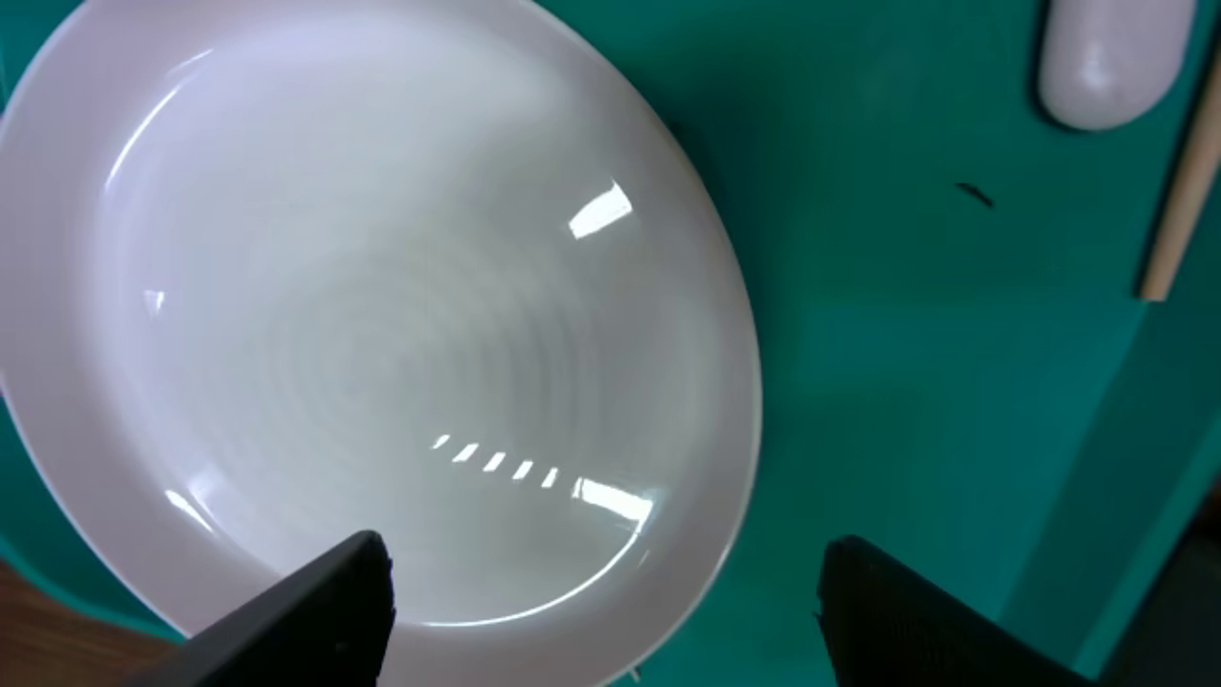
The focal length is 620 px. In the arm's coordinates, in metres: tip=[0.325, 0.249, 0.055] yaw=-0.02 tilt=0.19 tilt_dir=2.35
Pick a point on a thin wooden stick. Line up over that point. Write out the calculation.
Thin wooden stick: pixel (1158, 275)
Spot straight below the gripper: (640, 414)
Offset right in the image ≈ 0.105 m
Offset up in the image ≈ 0.038 m
Image right, in the arm's axes = (cos(yaw), sin(yaw)) = (cos(-0.02), sin(-0.02)) = (1.000, -0.020)
Image up, in the arm's axes = (-sin(yaw), cos(yaw)) = (0.020, 1.000)
Move = offset right × image right + offset up × image up = 0.105 × (1.000, -0.020) + 0.038 × (0.020, 1.000) = (0.106, 0.036) m
Target = tip + move = (0.325, 0.249) + (0.106, 0.036) = (0.431, 0.285) m
Distance to move = √(0.106² + 0.036²) = 0.112 m
Already lined up (within 0.02 m)? 0.112 ≥ 0.02, so no
